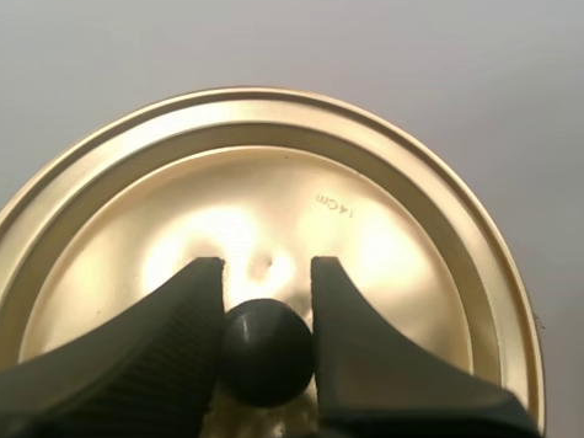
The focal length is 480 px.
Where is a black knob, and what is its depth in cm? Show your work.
Position in the image: (267, 340)
Edges: (266, 299), (266, 406)
Apparent size = 406 - 299 = 107 px
Real size ≈ 2.4 cm
Distance from the camera = focal length × real size / apparent size = 480 × 2.4 / 107 = 10.8 cm
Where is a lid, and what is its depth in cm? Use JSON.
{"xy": [264, 180], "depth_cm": 15.4}
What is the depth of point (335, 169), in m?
0.159
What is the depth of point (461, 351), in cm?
14.9
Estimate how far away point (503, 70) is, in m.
0.421
